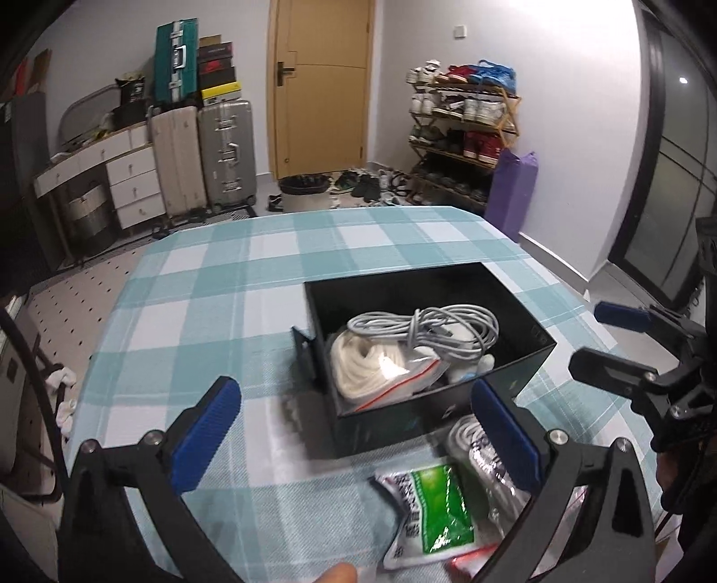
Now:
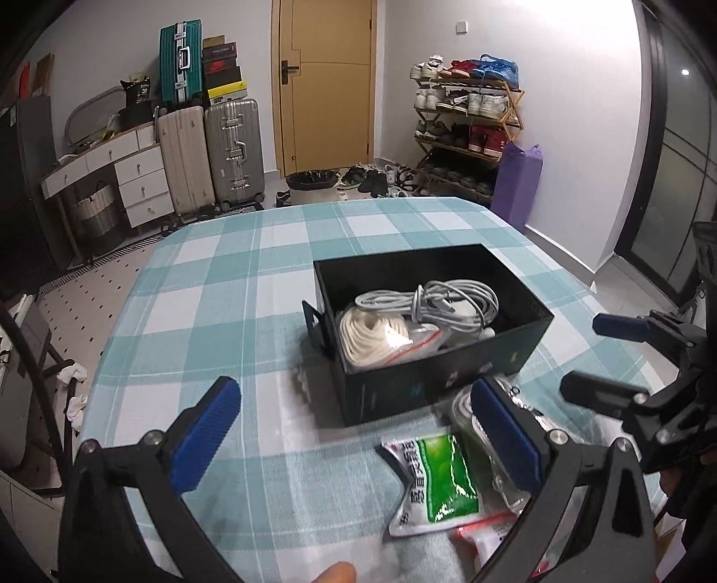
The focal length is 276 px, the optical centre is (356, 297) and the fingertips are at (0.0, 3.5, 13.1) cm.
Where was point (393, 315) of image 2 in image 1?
[389, 341]
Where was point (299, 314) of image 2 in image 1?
[288, 335]
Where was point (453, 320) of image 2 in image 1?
[451, 346]
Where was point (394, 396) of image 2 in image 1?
[389, 428]
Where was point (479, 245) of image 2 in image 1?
[478, 263]
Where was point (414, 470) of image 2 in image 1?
[409, 504]
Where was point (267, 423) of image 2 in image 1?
[256, 453]
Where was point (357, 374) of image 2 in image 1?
[350, 405]
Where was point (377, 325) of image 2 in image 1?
[371, 353]
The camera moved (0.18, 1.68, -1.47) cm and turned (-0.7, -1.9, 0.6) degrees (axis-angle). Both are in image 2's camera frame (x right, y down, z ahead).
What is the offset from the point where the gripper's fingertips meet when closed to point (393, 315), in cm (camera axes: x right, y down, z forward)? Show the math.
In image 1: (389, 341)
Lens distortion: too large to triangulate
Depth ~ 22.9 cm
Right of the camera = (x - centre x) * depth / focal length = (393 - 356) * 22.9 / 276 = 3.1 cm
Down from the camera = (y - centre y) * depth / focal length = (315 - 297) * 22.9 / 276 = 1.5 cm
Offset = (right, down, depth) - fingertips = (3.1, 1.5, 22.9) - (0.0, 3.5, 13.1) = (3.1, -2.0, 9.8) cm
Between the fingers? no
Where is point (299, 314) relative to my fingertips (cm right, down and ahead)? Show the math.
In image 1: (288, 335)
Lens distortion: small
With the camera's turn undone = (288, 335) rotated by (0.7, 1.9, -0.6) degrees = (298, 332)
Disparity in y = 332 - 314 = 18 px
Pixels from centre = 332 - 297 = 35 px
Depth = (focal length * move down - pixels from centre * move ahead) / disparity = (276 * 1.68 - 35 * (-1.47)) / 18 = (463.68 - (-51.45)) / 18 = 515.13 / 18 = 28.6 cm
Right of the camera = (x - centre x) * depth / focal length = (299 - 356) * 28.6 / 276 = -5.9 cm
Down from the camera = (y - centre y) * depth / focal length = (314 - 297) * 28.6 / 276 = 1.8 cm
Offset = (right, down, depth) - fingertips = (-5.9, 1.8, 28.6) - (0.0, 3.5, 13.1) = (-5.9, -1.7, 15.5) cm
Between the fingers? no
